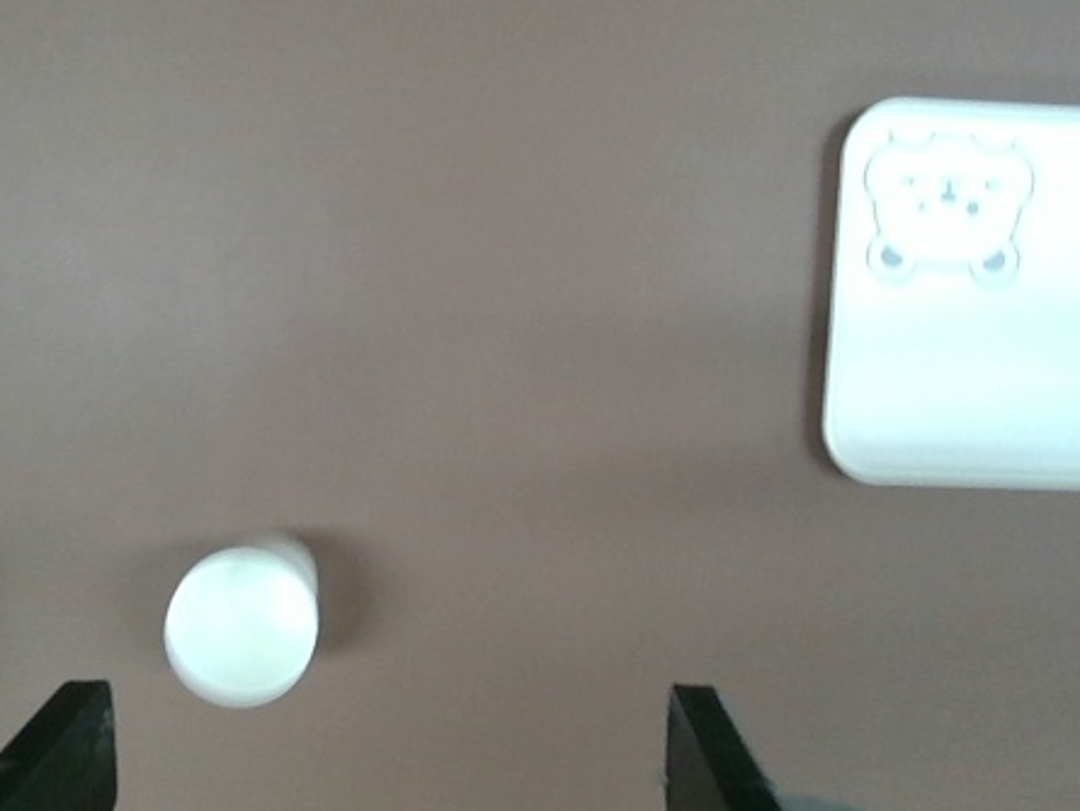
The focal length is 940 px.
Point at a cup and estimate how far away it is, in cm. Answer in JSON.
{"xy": [246, 625], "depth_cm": 48.9}
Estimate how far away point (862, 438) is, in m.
0.56
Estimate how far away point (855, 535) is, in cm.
56.9
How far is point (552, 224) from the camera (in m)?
0.55
